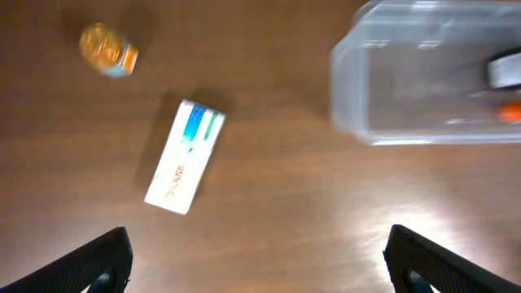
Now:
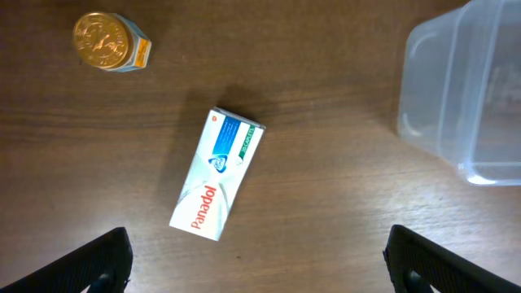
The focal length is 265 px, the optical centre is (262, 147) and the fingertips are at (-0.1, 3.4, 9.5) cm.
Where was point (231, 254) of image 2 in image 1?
[200, 232]
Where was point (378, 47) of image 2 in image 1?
[310, 60]
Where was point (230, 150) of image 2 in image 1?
[196, 133]
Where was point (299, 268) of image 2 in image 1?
[260, 247]
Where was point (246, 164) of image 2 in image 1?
[210, 146]
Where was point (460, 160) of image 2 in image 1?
[358, 129]
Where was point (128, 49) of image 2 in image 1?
[119, 54]
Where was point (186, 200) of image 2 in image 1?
[159, 177]
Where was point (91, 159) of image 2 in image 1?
[83, 147]
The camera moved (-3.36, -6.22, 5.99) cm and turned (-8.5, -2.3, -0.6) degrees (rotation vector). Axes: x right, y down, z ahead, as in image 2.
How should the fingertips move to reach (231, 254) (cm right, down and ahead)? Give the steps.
Same point in image 1: (200, 232)
Lens distortion: small
With the camera's turn undone = (200, 232) rotated by (8.5, 2.3, 0.6) degrees = (212, 189)
Disparity in y = 189 − 254 = -65 px
Pixels from centre = 189 − 147 = 42 px
Depth = (focal length × move down − pixels from centre × move ahead) ÷ disparity = (265 × (-6.22) − 42 × 5.99) ÷ (-65) = (-1648.3 − 251.58) ÷ (-65) = -1899.88 ÷ (-65) = 29.2 cm
Right of the camera = (x − centre x) × depth ÷ focal length = (231 − 262) × 29.2 ÷ 265 = -3.4 cm
Down from the camera = (y − centre y) × depth ÷ focal length = (254 − 147) × 29.2 ÷ 265 = 11.8 cm
Offset = (right, down, depth) − fingertips = (-3.4, 11.8, 29.2) − (-0.1, 3.4, 9.5) = (-3.3, 8.4, 19.7) cm
Between the fingers? no
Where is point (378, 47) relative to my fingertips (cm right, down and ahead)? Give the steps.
Same point in image 1: (310, 60)
Lens distortion: small
With the camera's turn undone = (310, 60) rotated by (8.5, 2.3, 0.6) degrees = (326, 13)
Disparity in x = 326 − 378 = -52 px
Pixels from centre = 326 − 262 = 64 px
Depth = (focal length × move right − pixels from centre × move ahead) ÷ disparity = (265 × (-3.36) − 64 × 5.99) ÷ (-52) = (-890.4 − 383.36) ÷ (-52) = -1273.76 ÷ (-52) = 24.5 cm
Right of the camera ≈ 10.8 cm
Down from the camera ≈ -9.3 cm
Offset = (right, down, depth) − fingertips = (10.8, -9.3, 24.5) − (-0.1, 3.4, 9.5) = (10.9, -12.7, 15.0) cm
Between the fingers? no
